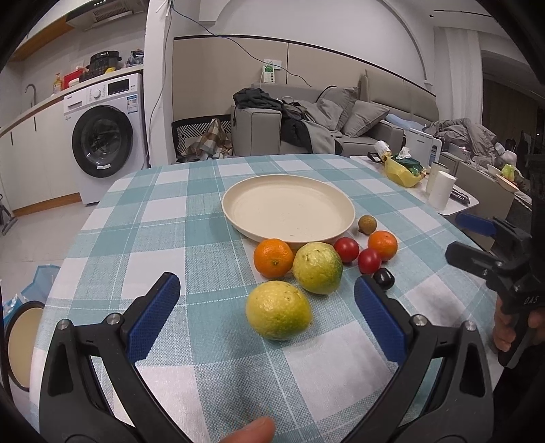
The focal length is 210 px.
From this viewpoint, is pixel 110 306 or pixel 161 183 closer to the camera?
pixel 110 306

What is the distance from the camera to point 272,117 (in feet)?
3.92

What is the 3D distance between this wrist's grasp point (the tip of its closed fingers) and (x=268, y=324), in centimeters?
5.4

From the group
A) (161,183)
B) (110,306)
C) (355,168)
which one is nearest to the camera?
(110,306)

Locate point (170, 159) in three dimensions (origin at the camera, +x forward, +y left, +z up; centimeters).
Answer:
(137.8, 69.9, 39.5)

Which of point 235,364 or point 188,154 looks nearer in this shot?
point 235,364

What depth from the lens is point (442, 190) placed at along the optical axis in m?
0.58

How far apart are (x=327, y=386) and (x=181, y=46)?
207.1 centimetres

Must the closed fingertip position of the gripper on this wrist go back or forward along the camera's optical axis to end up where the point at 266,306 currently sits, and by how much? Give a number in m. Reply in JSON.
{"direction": "forward", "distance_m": 0.023}

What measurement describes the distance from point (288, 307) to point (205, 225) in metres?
0.21

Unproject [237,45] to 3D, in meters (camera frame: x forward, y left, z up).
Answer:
(1.382, 0.257, 1.480)

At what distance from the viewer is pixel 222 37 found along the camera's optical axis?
1305 mm

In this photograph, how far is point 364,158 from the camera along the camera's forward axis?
1.08 m

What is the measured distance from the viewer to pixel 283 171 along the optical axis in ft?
1.78

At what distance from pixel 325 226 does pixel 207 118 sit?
169.6cm

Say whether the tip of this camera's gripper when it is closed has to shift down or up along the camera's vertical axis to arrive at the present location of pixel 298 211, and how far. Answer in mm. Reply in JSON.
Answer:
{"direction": "up", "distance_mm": 39}

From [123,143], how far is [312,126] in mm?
1306

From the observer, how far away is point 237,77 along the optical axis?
1.54 m

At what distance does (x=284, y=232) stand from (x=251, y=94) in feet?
4.26

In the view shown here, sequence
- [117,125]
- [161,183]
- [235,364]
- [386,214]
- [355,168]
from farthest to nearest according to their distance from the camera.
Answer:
[117,125] → [355,168] → [161,183] → [386,214] → [235,364]

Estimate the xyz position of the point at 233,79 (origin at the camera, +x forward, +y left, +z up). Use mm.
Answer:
(1546, 295, 1178)

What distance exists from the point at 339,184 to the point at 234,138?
1.36 metres

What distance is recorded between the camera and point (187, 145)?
1701mm

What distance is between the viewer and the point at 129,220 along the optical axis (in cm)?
31.9

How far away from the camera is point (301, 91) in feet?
5.32

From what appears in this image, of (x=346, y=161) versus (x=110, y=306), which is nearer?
(x=110, y=306)

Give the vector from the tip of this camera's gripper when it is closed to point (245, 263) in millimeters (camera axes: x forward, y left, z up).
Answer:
(127, 26, -27)
